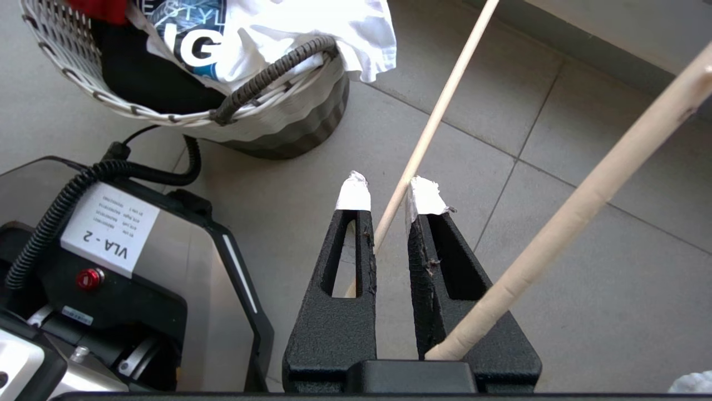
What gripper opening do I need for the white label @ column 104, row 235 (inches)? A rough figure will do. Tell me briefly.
4 inches wide.

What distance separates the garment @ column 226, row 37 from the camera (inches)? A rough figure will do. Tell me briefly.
I'd estimate 14 inches.

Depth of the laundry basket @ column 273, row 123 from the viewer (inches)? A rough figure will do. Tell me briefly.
The camera is 17 inches from the laundry basket @ column 273, row 123.

